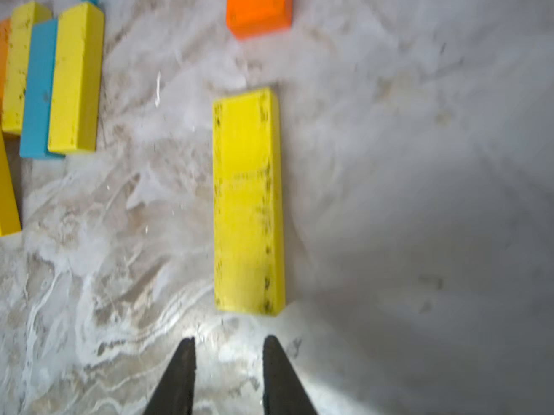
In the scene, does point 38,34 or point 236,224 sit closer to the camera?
point 236,224

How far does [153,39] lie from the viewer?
0.157 m

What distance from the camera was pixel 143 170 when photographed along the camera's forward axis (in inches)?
6.13

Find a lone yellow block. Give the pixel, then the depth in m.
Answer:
[246, 203], 0.121 m

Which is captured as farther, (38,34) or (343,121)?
(38,34)

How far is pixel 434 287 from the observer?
11.6 centimetres

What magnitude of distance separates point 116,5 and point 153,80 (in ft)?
0.210

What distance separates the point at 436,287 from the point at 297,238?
0.052 metres

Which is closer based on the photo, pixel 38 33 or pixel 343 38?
pixel 343 38

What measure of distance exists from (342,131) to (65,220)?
183 mm

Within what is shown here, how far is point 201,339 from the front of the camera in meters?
0.141

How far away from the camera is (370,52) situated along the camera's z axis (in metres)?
0.123

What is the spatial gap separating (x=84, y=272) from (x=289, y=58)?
169 mm

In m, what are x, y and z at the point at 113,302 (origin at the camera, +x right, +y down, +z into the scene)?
(-0.098, 0.053, 0.159)

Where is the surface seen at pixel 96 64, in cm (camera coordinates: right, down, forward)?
(-11.8, -8.8, 16.5)

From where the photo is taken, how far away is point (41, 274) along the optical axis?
179mm

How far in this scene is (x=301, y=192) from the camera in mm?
130

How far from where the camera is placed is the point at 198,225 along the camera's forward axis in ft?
0.472
